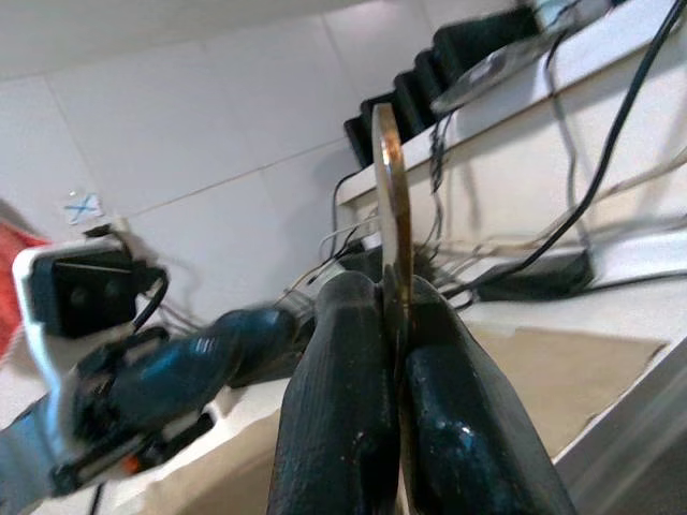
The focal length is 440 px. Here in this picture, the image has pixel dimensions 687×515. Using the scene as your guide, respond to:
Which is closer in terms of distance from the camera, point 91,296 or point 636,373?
point 91,296

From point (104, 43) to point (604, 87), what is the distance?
87.2 cm

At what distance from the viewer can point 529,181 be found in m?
0.534

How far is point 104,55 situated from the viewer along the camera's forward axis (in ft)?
2.769

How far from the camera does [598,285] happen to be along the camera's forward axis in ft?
1.424

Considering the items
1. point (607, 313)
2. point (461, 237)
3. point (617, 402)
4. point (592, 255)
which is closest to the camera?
point (617, 402)

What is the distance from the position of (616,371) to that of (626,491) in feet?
0.313

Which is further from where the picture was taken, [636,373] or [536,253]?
[536,253]

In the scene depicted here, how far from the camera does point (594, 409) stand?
0.893 ft

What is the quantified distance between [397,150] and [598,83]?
0.443 m

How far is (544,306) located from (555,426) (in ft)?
0.689

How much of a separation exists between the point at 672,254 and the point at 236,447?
1.551ft

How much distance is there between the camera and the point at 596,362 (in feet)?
1.047

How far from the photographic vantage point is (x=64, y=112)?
0.822 meters

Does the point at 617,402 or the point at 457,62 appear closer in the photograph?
the point at 617,402

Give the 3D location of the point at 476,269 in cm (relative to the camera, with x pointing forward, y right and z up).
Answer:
(63.3, 19.9, -3.4)

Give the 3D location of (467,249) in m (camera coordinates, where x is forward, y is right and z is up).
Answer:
(0.677, 0.199, -0.004)

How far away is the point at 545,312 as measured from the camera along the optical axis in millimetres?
444

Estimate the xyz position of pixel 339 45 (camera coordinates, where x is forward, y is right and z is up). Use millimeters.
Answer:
(978, -2, 456)

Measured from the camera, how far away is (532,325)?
428 millimetres

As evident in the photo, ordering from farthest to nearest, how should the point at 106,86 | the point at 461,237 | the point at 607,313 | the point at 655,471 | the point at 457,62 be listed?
the point at 106,86, the point at 461,237, the point at 457,62, the point at 607,313, the point at 655,471

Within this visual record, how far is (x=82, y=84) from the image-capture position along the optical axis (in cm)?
83.2

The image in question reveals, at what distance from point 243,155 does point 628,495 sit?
0.824 meters
